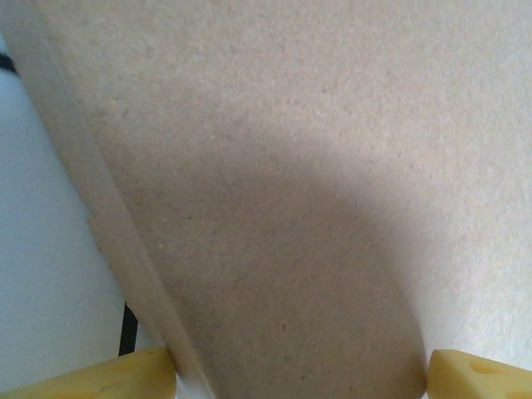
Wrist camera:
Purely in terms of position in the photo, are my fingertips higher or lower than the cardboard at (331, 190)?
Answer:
lower
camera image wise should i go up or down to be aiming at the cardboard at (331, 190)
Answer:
up
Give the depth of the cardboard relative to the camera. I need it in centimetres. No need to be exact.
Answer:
roughly 8 cm
